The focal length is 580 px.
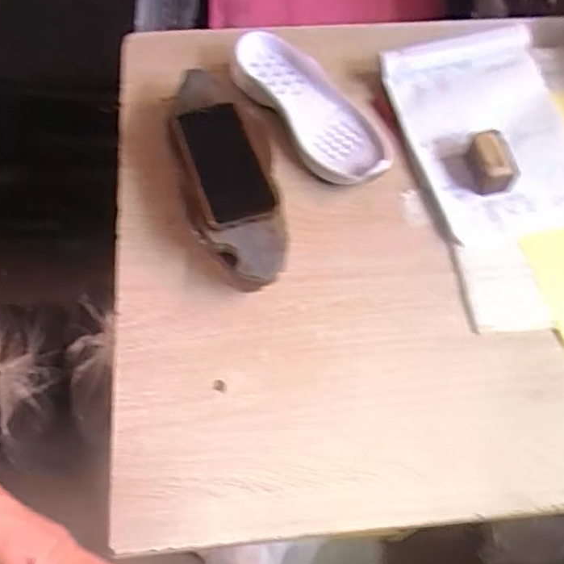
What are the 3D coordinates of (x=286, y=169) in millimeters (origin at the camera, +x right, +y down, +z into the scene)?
(6, -135, 715)

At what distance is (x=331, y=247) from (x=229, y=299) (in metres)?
0.134

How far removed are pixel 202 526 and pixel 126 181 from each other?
16.05 inches

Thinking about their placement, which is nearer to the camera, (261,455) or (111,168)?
(261,455)

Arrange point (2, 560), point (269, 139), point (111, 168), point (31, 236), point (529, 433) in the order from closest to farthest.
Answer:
point (2, 560)
point (529, 433)
point (269, 139)
point (111, 168)
point (31, 236)

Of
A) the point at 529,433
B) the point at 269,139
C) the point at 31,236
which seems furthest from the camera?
the point at 31,236

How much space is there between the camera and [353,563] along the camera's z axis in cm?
116.3

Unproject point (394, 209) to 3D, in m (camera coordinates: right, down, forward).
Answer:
(0.135, -0.086, 0.702)

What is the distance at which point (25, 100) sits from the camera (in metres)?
1.023

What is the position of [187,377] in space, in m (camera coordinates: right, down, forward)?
(-0.095, 0.096, 0.582)

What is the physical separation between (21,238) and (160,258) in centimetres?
81.2

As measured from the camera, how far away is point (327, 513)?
1.691 feet

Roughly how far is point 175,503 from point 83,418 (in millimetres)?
616

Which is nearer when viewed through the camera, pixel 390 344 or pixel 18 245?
pixel 390 344

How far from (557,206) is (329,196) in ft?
0.880

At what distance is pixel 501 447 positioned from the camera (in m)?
0.557

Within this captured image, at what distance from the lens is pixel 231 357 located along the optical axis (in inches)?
23.48

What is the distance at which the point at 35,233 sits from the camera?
129.7cm

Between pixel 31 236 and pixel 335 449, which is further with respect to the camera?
pixel 31 236

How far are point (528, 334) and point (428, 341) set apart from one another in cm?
10.9

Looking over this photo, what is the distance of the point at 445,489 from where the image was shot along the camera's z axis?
20.92 inches

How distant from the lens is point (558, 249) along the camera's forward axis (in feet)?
2.207

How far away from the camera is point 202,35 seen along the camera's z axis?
852 millimetres
